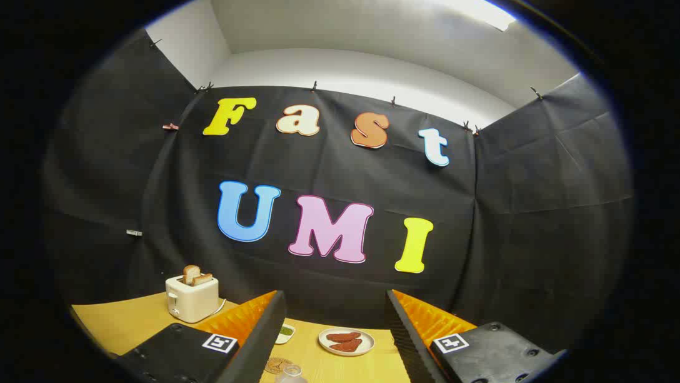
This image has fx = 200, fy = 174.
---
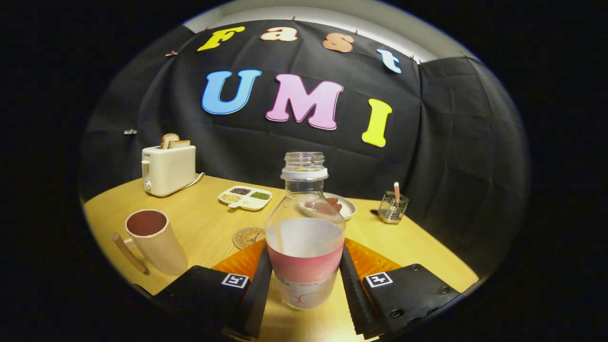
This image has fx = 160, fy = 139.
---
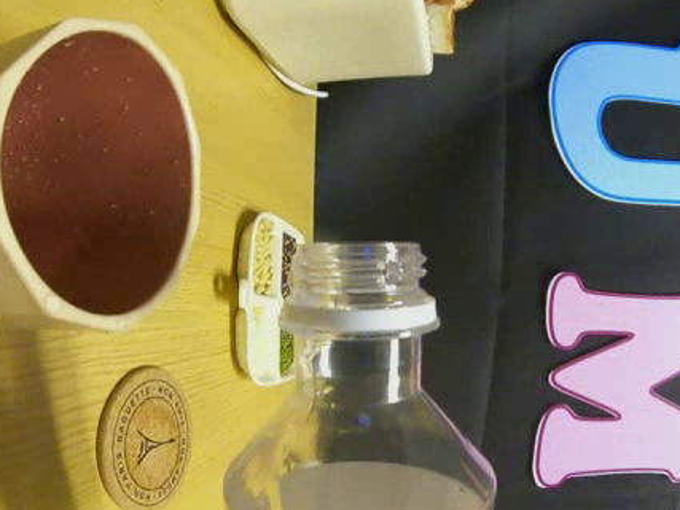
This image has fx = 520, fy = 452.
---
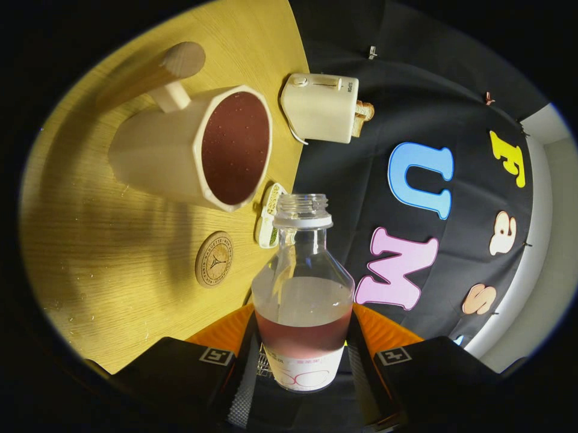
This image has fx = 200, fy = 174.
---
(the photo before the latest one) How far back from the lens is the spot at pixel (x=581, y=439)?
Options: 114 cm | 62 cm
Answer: 62 cm
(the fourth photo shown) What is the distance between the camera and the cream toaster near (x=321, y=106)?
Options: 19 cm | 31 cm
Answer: 31 cm
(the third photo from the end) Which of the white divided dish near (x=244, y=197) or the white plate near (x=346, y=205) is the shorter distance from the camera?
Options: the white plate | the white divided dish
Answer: the white divided dish
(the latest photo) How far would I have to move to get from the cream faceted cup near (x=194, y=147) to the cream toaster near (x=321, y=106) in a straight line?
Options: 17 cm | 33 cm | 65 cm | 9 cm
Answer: 33 cm
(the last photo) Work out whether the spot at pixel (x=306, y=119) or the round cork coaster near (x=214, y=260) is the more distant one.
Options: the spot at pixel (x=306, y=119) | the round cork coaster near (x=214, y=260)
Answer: the spot at pixel (x=306, y=119)
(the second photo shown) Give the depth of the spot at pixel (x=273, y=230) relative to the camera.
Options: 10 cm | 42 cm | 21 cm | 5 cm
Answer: 10 cm
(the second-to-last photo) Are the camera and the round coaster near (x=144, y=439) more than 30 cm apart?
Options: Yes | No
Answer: No
